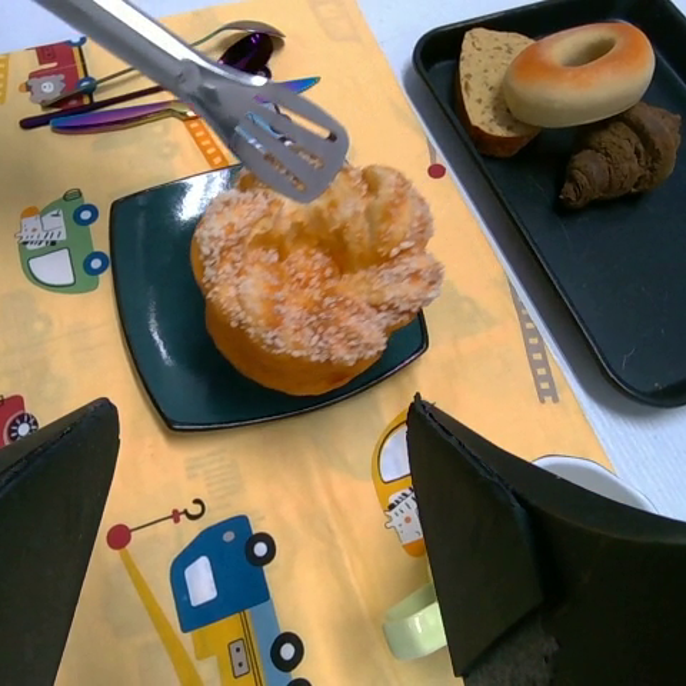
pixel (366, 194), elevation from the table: 4 inches
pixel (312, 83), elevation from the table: 0 inches
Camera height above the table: 13 inches
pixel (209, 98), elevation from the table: 6 inches
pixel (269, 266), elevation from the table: 4 inches
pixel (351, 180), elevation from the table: 4 inches
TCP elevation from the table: 8 inches
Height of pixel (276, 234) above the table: 4 inches
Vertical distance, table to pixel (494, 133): 1 inch
